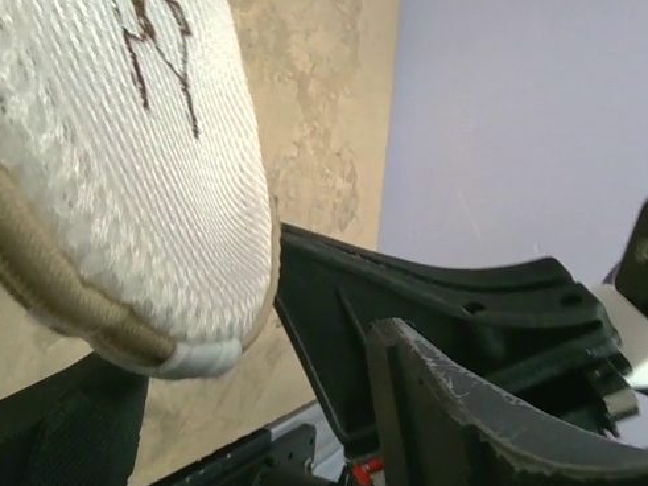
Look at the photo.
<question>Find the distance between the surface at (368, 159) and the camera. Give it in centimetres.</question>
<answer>61.5</answer>
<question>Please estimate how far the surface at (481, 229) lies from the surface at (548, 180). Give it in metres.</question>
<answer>0.087</answer>
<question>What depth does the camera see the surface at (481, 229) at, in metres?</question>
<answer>0.643</answer>
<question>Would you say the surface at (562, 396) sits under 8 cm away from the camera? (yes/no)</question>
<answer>No.</answer>
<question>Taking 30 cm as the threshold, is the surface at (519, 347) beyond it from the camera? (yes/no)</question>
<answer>No.</answer>
